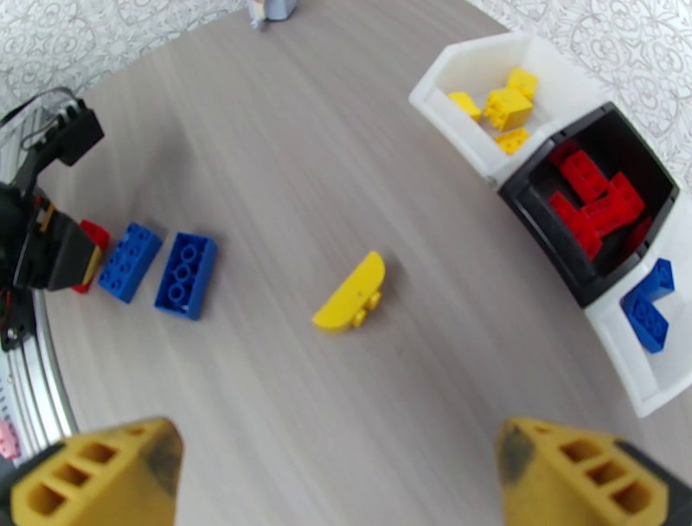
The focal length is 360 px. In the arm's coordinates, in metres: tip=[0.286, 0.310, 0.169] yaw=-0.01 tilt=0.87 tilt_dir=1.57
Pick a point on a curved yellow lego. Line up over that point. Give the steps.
Curved yellow lego: pixel (350, 294)
Where the gripper would land: (349, 423)
Offset right in the picture ≈ 0.001 m
Offset up in the picture ≈ 0.086 m
Picture right, in the arm's axes = (cos(yaw), sin(yaw)) = (cos(-0.01), sin(-0.01)) = (1.000, -0.010)
Picture up, in the arm's axes = (-sin(yaw), cos(yaw)) = (0.010, 1.000)
Move = offset right * picture right + offset up * picture up = 0.001 * (1.000, -0.010) + 0.086 * (0.010, 1.000) = (0.002, 0.086) m
Goal = tip + move = (0.286, 0.310) + (0.002, 0.086) = (0.288, 0.396) m
Distance to move = sqrt(0.002^2 + 0.086^2) = 0.086 m
Lined up before the move (within 0.02 m)? 0.086 >= 0.02, so no
